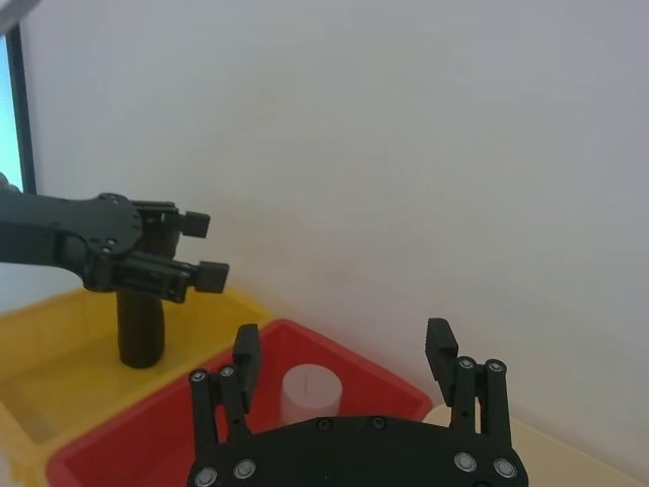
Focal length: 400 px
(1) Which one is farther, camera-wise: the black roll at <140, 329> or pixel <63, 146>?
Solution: pixel <63, 146>
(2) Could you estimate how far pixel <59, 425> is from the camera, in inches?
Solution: 13.6 inches
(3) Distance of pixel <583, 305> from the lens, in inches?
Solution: 12.6 inches
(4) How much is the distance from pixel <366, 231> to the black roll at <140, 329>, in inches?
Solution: 9.8 inches
